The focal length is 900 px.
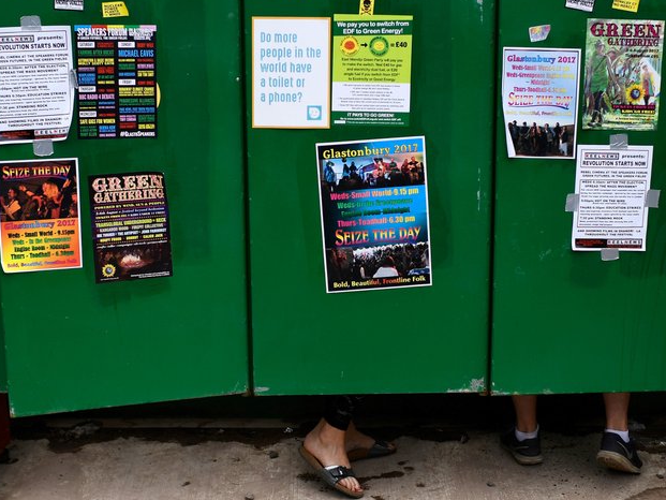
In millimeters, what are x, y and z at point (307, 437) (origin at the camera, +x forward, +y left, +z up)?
(3677, 106, -765)

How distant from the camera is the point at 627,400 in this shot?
3.63 meters

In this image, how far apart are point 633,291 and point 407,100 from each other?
113 cm

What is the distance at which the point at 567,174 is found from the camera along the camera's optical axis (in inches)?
131

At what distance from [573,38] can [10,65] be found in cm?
200

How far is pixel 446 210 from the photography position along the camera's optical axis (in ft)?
11.0

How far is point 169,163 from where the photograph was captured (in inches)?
128

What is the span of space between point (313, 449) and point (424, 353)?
0.60m

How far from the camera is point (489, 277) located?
3424mm

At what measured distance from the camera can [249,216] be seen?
3334mm

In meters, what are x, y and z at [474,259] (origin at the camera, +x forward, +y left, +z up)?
(3.40, -0.53, -0.03)

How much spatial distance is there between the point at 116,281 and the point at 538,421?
6.70 ft

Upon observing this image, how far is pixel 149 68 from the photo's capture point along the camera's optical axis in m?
3.17

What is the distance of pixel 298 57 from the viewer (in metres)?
3.22

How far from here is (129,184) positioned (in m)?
3.23

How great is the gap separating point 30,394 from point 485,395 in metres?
1.89

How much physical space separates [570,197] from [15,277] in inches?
80.9

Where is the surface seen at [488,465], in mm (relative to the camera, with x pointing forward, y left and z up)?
(3776, -648, -897)
